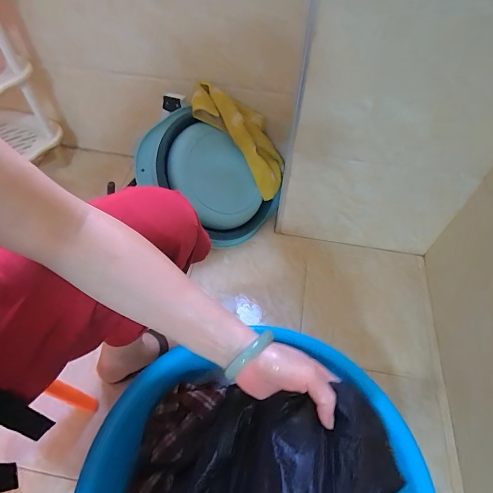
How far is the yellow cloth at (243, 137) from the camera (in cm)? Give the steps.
Edges: (198, 83), (281, 183)
Physical size ~ 34.2 cm
Size in the image = sqrt((281 - 198)**2 + (183 - 83)**2) = 130 px
Focal length ~ 330 px
Distance = focal length * physical size / size in the image = 330 * 34.2 / 130 = 86.8 cm
